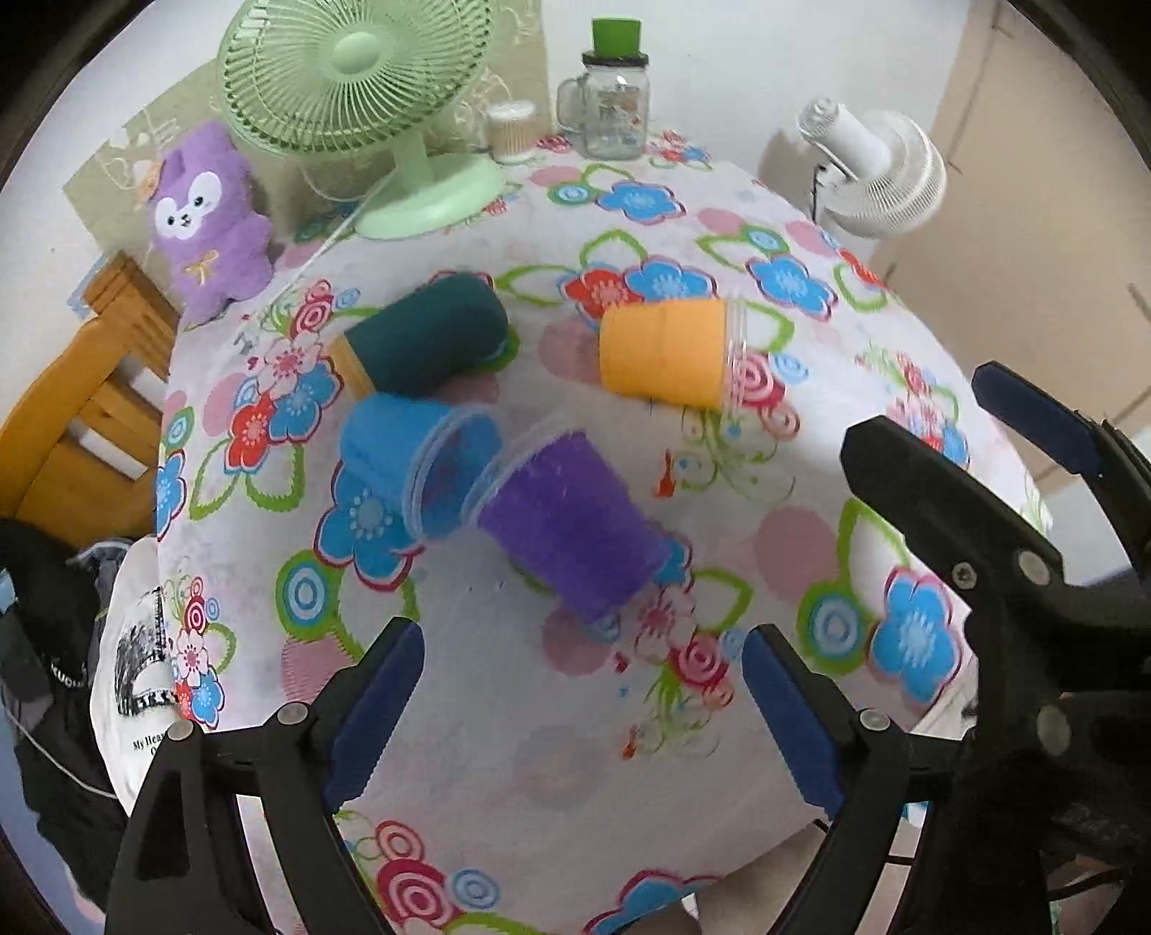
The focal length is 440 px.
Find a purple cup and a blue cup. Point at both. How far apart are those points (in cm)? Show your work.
Purple cup: at (561, 514), depth ≈ 18.4 cm
Blue cup: at (421, 456), depth ≈ 18.4 cm
Gap in the image plane ≈ 6.6 cm
Depth gap = 18.4 - 18.4 = 0.0 cm
Distance = √(gap in the image plane² + depth gap²) = √(6.6² + 0.0²) = 6.6 cm
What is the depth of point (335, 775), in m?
0.06
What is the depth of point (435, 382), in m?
0.27
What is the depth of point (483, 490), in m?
0.19
